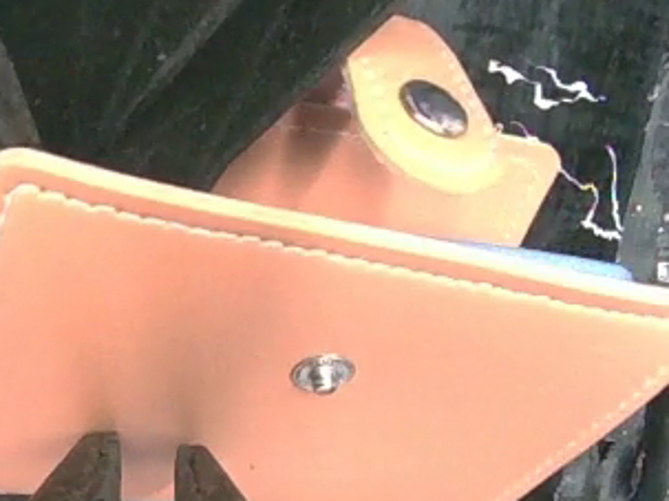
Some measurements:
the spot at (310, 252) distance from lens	12.4 centimetres
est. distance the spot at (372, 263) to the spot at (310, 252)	0.9 centimetres
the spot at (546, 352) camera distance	14.9 centimetres
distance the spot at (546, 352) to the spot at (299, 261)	4.5 centimetres
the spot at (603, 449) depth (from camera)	24.0 centimetres
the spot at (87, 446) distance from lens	13.1 centimetres
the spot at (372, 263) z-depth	12.9 centimetres
